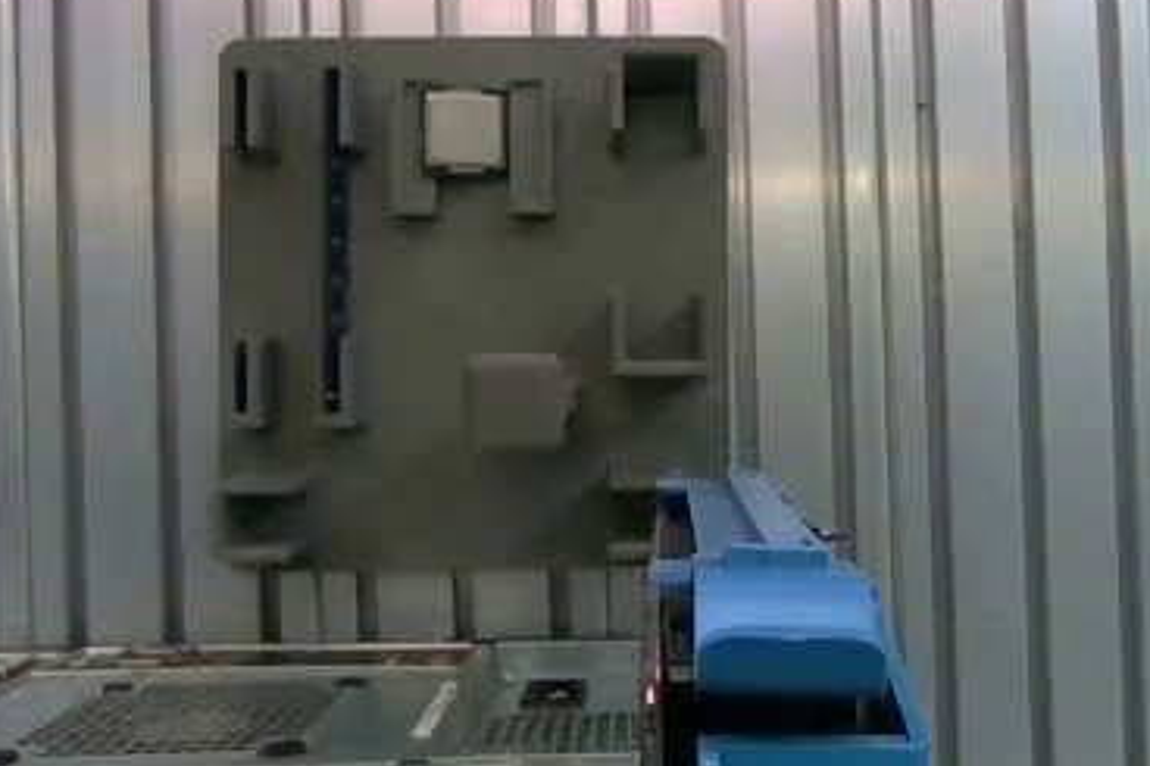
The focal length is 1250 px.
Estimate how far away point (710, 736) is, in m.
0.11
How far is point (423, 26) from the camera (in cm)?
51.7
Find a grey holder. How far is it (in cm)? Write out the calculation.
Location: (470, 295)
Edge pixels: (476, 39), (476, 570)
Apparent size = 570 − 39 = 531 px
True size ≈ 21.8 cm
Distance = focal length × true size / apparent size = 1250 × 21.8 / 531 = 51.3 cm
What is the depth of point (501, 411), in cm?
36.9
